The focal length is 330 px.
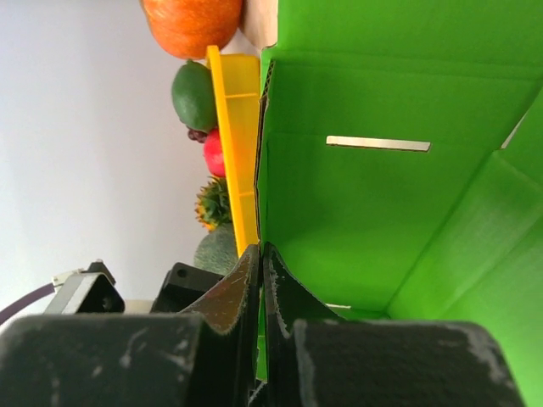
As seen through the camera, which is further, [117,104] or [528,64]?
[117,104]

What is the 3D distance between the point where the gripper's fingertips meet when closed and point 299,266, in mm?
46

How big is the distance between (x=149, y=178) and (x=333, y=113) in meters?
0.646

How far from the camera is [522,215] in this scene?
128mm

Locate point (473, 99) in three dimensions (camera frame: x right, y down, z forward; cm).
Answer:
(7.6, -4.0, 12.4)

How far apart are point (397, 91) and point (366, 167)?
0.035 meters

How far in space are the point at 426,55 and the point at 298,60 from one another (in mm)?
45

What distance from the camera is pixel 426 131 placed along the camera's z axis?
0.442ft

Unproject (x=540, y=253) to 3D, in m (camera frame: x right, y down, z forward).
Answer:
(0.100, 0.018, 0.123)

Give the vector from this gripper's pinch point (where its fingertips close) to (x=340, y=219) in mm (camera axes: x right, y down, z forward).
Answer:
(39, -14, 19)

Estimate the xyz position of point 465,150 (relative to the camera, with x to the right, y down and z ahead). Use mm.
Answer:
(81, -23, 138)

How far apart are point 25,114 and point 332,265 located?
730 millimetres

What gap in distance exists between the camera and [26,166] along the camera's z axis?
65.7 cm

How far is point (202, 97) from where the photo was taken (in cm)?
40.5

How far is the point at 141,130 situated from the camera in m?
0.702

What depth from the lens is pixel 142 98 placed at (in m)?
0.699

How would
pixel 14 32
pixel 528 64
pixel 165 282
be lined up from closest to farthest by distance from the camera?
pixel 528 64
pixel 165 282
pixel 14 32

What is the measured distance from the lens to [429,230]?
167 millimetres

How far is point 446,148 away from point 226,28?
39.2cm

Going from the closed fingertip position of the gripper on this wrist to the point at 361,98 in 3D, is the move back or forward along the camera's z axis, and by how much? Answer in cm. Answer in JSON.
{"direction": "back", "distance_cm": 2.1}

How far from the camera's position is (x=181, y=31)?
421 millimetres

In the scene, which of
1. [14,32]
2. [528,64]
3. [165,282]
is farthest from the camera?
[14,32]

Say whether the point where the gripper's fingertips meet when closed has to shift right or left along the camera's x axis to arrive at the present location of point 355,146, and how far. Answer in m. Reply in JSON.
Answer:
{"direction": "right", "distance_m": 0.040}

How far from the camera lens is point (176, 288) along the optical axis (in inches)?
9.63

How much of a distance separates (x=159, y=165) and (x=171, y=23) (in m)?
0.355

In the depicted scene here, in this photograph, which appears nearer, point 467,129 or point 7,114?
point 467,129

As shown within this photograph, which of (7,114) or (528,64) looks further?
(7,114)
